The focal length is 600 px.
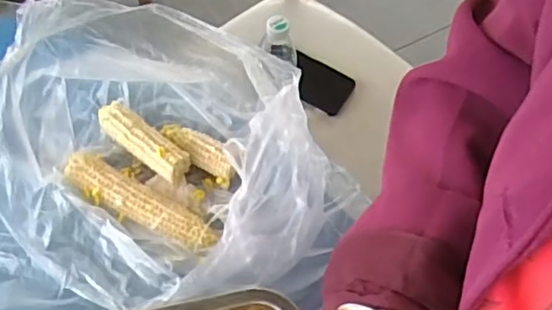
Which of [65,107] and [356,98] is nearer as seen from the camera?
[65,107]

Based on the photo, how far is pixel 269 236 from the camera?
53.4cm

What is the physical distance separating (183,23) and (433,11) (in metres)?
1.187

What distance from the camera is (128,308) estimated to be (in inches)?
20.11

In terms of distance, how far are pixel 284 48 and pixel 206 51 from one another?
0.305m

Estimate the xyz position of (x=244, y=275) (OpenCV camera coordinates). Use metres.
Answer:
(-0.027, 0.105, 0.531)

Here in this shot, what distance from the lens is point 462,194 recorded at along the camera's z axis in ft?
1.028

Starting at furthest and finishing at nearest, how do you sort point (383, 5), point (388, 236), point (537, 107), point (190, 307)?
point (383, 5)
point (190, 307)
point (388, 236)
point (537, 107)

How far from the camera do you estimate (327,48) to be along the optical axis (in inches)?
41.51

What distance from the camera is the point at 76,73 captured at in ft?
1.839

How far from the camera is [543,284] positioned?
228 millimetres

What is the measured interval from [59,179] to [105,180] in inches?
1.75

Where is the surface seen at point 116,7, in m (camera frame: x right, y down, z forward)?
(-0.147, -0.136, 0.551)

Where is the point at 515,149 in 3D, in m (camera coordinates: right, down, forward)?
(0.103, -0.002, 0.260)

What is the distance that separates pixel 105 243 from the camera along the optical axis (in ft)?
1.802

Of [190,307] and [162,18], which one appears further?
[162,18]

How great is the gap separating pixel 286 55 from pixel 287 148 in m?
0.399

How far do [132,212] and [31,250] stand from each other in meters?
0.093

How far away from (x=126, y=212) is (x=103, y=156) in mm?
81

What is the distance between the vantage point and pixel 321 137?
1005 mm

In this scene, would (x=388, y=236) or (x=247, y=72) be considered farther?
(x=247, y=72)

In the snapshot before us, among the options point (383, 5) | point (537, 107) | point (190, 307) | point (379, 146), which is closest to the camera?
point (537, 107)

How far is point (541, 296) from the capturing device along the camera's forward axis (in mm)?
228
